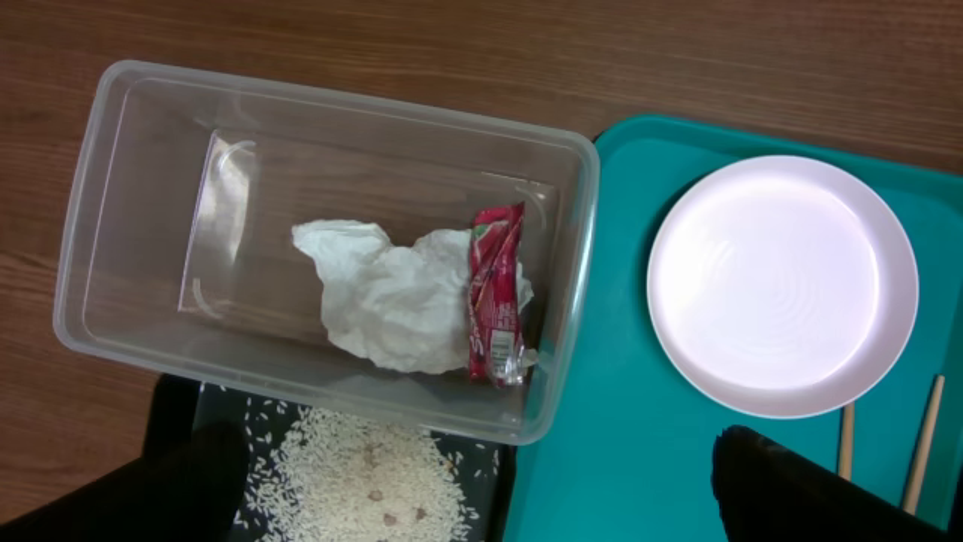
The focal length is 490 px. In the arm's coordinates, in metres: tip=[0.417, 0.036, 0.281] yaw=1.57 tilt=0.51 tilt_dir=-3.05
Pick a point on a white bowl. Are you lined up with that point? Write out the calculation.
White bowl: pixel (784, 280)
Where the gripper would land: (499, 335)
Offset right in the image ≈ 0.213 m
Offset up in the image ≈ 0.041 m
Image right, in the arm's axes = (cos(yaw), sin(yaw)) = (cos(1.57), sin(1.57)) = (0.001, 1.000)
Image up, in the arm's axes = (-sin(yaw), cos(yaw)) = (-1.000, 0.001)
Move = offset right * image right + offset up * image up = 0.213 * (0.001, 1.000) + 0.041 * (-1.000, 0.001) = (-0.041, 0.213) m
New position = tip + move = (0.417, 0.036) + (-0.041, 0.213) = (0.376, 0.249) m
Length of the move = sqrt((-0.041)^2 + 0.213^2) = 0.217 m
Lined up (within 0.02 m)? 0.217 >= 0.02, so no
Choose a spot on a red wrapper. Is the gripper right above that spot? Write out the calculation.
Red wrapper: pixel (497, 226)
Where the gripper would land: (499, 335)
Offset right in the image ≈ -0.002 m
Offset up in the image ≈ 0.078 m
Image right, in the arm's axes = (cos(yaw), sin(yaw)) = (cos(1.57), sin(1.57)) = (0.001, 1.000)
Image up, in the arm's axes = (-sin(yaw), cos(yaw)) = (-1.000, 0.001)
Move = offset right * image right + offset up * image up = -0.002 * (0.001, 1.000) + 0.078 * (-1.000, 0.001) = (-0.078, -0.002) m
New position = tip + move = (0.417, 0.036) + (-0.078, -0.002) = (0.339, 0.034) m
Length of the move = sqrt((-0.078)^2 + (-0.002)^2) = 0.078 m
Lined up (within 0.02 m)? 0.078 >= 0.02, so no
